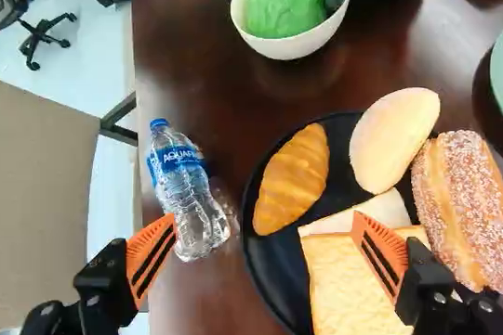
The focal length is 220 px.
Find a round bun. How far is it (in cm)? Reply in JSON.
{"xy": [393, 141], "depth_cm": 20.6}
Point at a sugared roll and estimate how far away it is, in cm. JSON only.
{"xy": [475, 210], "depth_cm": 16.4}
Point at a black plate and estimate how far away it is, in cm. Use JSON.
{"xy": [267, 289], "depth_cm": 23.5}
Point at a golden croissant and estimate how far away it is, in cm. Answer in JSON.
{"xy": [295, 180], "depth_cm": 23.1}
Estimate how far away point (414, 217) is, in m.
0.21
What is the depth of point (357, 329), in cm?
18.3
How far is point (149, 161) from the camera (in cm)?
27.2
